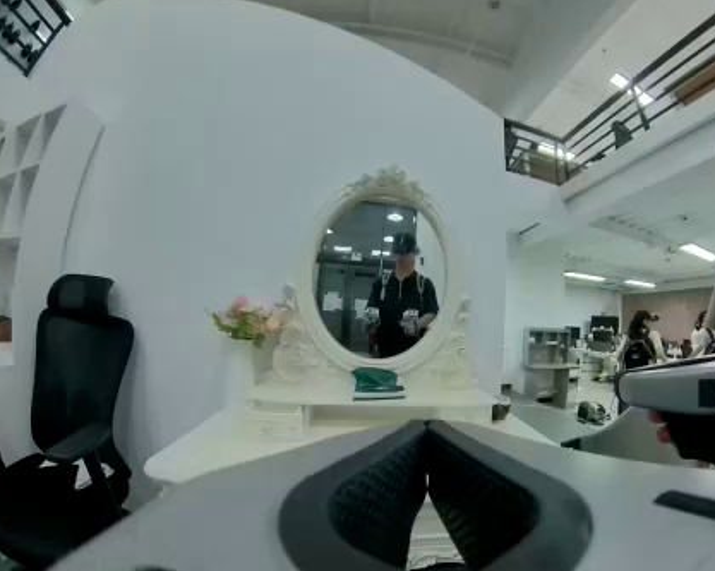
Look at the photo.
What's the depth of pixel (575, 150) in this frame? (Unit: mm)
2993 mm.
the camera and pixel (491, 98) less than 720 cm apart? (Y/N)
Y.
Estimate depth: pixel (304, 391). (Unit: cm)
77.8 cm.
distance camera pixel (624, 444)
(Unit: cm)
55.7 cm.
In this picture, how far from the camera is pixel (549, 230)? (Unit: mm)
3372 mm.
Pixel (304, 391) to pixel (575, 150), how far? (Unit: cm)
497.1 cm.
